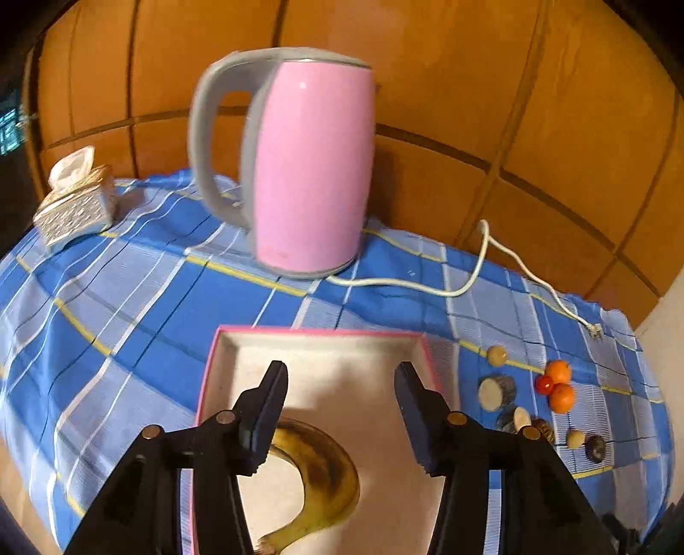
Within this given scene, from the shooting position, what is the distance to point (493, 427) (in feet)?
0.690

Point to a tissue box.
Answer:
(77, 205)

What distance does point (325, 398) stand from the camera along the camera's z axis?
0.686ft

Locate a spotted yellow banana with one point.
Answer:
(325,474)

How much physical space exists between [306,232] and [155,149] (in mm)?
494

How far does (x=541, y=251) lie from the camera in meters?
0.395

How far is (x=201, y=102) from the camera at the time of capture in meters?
0.144

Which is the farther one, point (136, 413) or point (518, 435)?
point (136, 413)

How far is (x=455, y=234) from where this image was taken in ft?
1.410

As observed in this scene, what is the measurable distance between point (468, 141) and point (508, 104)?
3.83 inches

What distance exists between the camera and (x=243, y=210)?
25.4cm

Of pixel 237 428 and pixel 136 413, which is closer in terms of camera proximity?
pixel 237 428

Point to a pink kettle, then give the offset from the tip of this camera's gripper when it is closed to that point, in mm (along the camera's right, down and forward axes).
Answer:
[308, 167], offset (-28, -149, 79)

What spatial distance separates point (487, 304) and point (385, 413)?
23.5 cm

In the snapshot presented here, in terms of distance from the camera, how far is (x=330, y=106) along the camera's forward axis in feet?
0.579

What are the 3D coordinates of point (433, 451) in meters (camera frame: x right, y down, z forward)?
(0.026, 0.044, 0.062)

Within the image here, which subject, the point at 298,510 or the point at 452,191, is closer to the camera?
the point at 298,510

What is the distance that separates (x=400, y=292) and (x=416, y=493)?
0.728 ft

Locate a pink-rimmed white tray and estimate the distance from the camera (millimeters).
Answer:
(321, 337), 223 millimeters

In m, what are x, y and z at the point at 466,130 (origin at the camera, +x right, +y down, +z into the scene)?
(0.189, -0.250, 0.300)

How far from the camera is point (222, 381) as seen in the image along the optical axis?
7.66 inches
